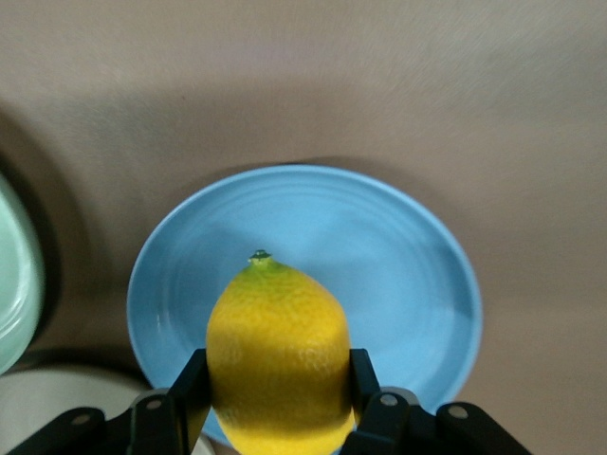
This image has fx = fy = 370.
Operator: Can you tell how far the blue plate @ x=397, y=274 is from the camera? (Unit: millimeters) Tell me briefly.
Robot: Along the camera's viewing axis, the blue plate @ x=397, y=274 is 206 millimeters out.
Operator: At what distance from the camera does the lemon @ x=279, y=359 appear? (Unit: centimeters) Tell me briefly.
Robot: The distance between the lens and the lemon @ x=279, y=359 is 12.3 centimeters.
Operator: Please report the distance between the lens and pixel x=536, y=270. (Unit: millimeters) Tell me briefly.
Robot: From where the picture was taken, pixel x=536, y=270 is about 213 millimeters away.
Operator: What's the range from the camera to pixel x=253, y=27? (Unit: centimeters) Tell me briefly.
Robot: Relative to the camera, pixel x=253, y=27 sits at a depth of 17.6 centimeters.
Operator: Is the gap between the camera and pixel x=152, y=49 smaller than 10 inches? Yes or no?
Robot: yes
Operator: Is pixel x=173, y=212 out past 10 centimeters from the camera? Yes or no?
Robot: yes
